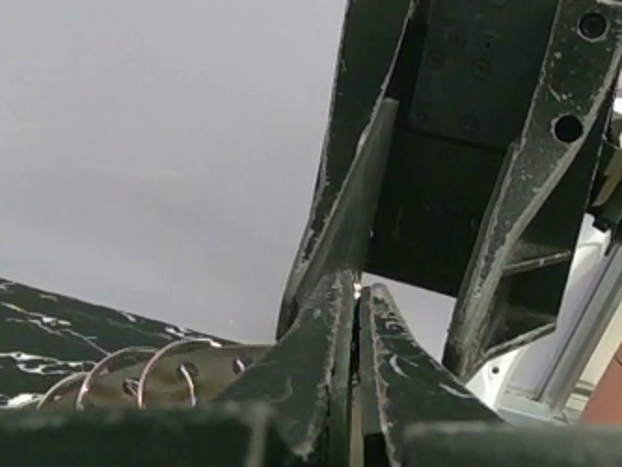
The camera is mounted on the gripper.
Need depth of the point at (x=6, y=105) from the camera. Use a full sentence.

The z-distance from the camera to the point at (x=6, y=105) is 781 mm.

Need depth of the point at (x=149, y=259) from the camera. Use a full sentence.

The z-distance from the camera to the point at (x=149, y=259) is 850 mm.

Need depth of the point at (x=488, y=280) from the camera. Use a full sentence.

The z-distance from the camera to the point at (x=488, y=280) is 174 mm.

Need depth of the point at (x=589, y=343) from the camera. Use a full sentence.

The z-distance from the camera to the point at (x=589, y=343) is 865 mm.

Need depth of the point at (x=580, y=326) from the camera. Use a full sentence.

The z-distance from the camera to the point at (x=580, y=326) is 871 mm.

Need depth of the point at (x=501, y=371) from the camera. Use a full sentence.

The z-distance from the camera to the point at (x=501, y=371) is 516 mm.

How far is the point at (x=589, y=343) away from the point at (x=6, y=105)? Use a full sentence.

Going straight from the point at (x=589, y=343) to the point at (x=6, y=105) covers 716 mm.

